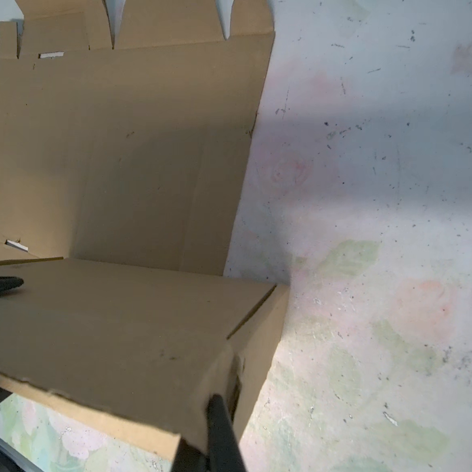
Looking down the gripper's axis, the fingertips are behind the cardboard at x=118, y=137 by 31.0 cm.
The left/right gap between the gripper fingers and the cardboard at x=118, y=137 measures 10.4 cm left.
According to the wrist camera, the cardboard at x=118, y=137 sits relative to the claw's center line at 5.5 cm up.
